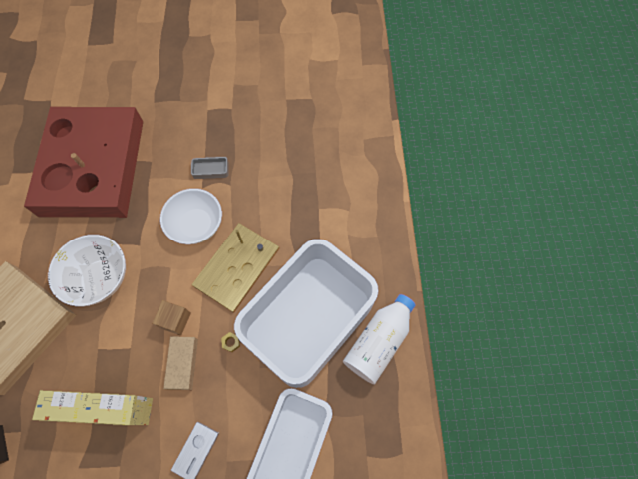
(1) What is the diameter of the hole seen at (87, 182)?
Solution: 3.8 centimeters.
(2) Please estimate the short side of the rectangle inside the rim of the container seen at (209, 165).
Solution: 3.0 centimeters.
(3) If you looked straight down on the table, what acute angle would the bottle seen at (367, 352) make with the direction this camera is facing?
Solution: 36 degrees.
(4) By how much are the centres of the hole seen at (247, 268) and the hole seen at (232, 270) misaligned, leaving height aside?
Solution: 2.6 centimeters.
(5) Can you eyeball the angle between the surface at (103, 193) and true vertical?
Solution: 90 degrees.
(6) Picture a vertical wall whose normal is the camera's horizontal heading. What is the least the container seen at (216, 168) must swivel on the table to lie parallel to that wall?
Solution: 3 degrees.
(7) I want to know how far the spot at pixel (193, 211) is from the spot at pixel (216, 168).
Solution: 9.4 centimeters.
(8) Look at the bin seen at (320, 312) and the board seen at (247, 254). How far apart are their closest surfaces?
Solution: 2.8 centimeters.
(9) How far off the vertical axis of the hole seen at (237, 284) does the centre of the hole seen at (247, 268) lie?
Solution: 3.1 centimeters.
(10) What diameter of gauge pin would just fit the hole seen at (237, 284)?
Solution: 1.6 centimeters.
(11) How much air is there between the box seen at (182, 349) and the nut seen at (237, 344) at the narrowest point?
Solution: 4.0 centimeters.
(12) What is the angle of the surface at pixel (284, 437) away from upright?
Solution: 90 degrees.
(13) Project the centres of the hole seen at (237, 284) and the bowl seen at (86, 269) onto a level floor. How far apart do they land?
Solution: 23.2 centimeters.
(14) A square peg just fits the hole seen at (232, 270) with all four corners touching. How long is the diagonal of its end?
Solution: 1.5 centimeters.
